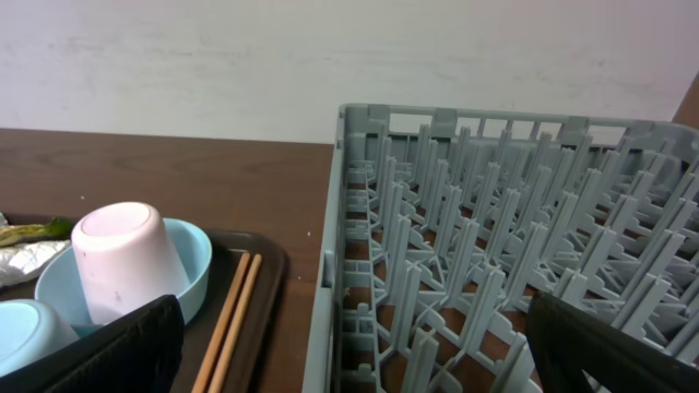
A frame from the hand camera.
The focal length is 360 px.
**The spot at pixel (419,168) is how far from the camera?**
about 0.478 m

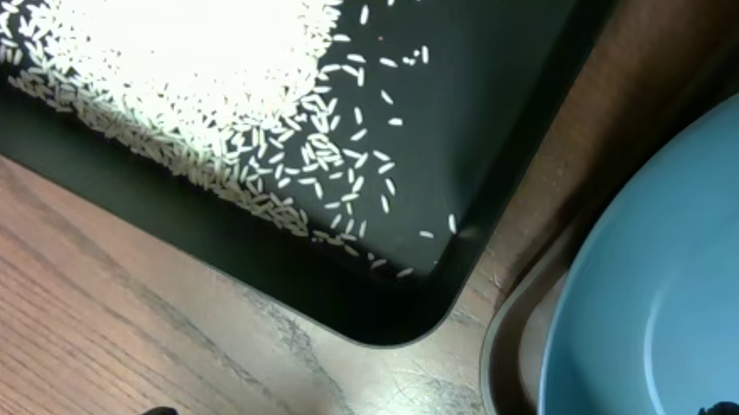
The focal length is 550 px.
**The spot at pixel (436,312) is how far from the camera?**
about 0.174 m

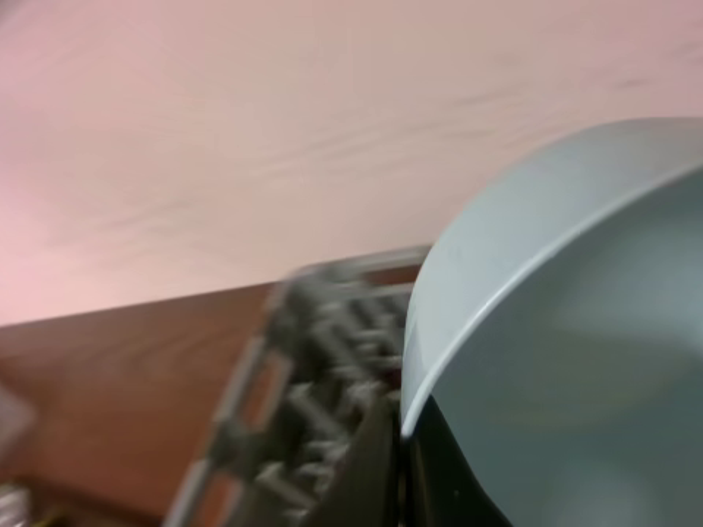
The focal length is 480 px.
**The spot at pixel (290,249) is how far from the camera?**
about 0.535 m

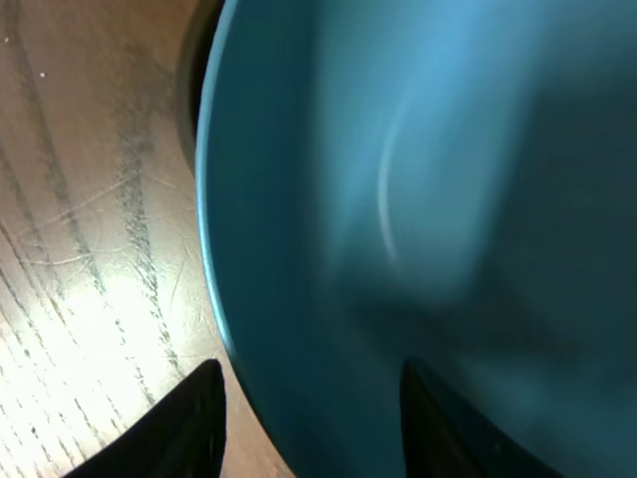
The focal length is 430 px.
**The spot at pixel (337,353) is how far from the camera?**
about 0.114 m

